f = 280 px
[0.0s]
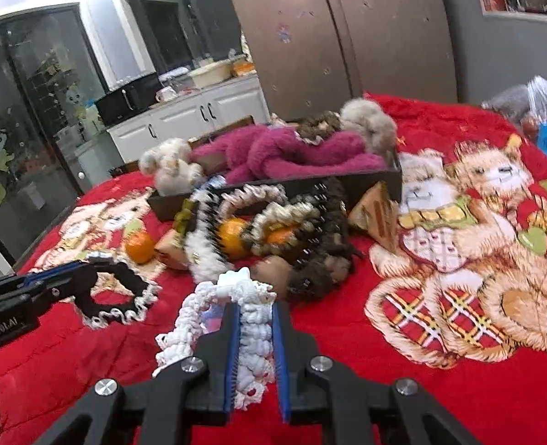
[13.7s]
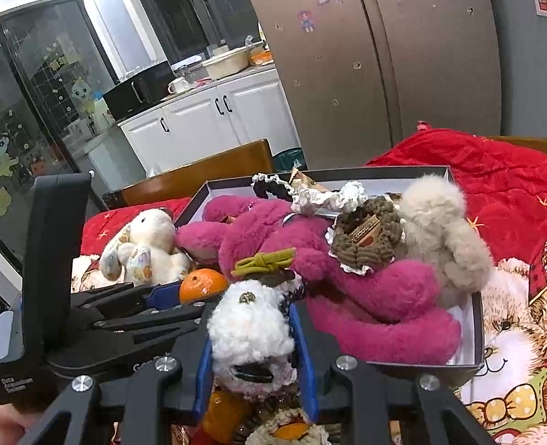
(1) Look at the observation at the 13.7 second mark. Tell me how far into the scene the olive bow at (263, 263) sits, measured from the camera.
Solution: About 6 inches from the camera.
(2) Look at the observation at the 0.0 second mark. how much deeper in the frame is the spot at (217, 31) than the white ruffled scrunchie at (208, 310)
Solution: Around 63 inches, I think.
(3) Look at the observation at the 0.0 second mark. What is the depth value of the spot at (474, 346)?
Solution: 5 inches, roughly.
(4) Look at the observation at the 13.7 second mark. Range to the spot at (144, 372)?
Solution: Roughly 3 inches from the viewpoint.
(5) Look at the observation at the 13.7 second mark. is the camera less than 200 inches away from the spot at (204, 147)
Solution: Yes.
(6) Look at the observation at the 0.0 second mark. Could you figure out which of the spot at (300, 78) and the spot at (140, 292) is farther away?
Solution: The spot at (300, 78) is the farther one.
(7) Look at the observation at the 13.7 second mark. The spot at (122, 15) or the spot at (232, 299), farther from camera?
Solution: The spot at (122, 15), I'd say.
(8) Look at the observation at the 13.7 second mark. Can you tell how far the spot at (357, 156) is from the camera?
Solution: The spot at (357, 156) sits about 45 inches away.
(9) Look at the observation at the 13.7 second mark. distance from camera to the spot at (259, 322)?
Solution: 4 inches from the camera.
